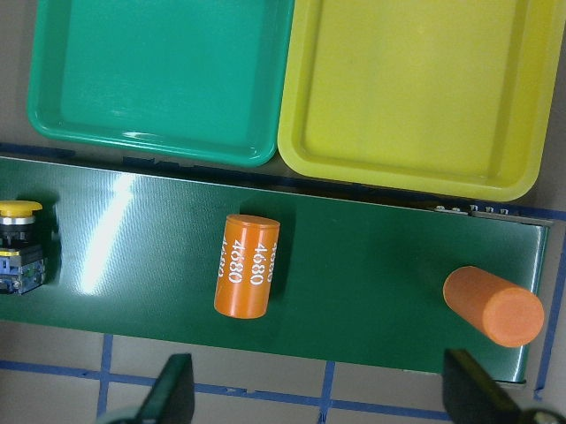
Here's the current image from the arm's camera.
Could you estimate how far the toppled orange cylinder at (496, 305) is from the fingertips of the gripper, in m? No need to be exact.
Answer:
0.21
